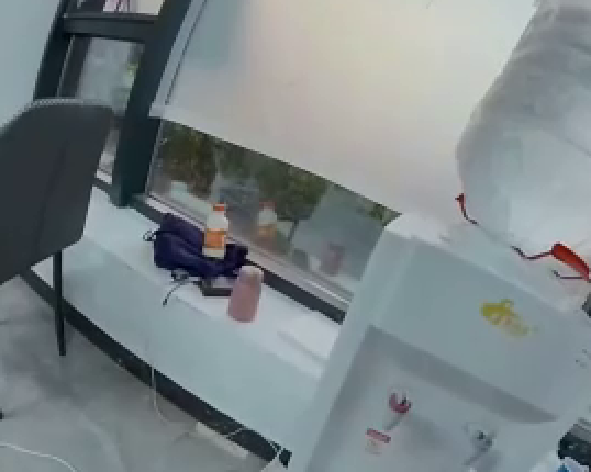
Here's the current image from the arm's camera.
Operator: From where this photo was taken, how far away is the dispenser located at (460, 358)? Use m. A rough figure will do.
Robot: About 0.28 meters
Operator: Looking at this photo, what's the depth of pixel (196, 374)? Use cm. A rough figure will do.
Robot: About 96 centimeters
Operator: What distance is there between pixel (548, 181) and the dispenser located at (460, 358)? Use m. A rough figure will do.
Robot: About 0.20 meters
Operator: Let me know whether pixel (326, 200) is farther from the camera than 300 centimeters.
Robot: No
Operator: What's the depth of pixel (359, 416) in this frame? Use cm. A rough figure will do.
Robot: About 37 centimeters
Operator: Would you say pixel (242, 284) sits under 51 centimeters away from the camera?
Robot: No
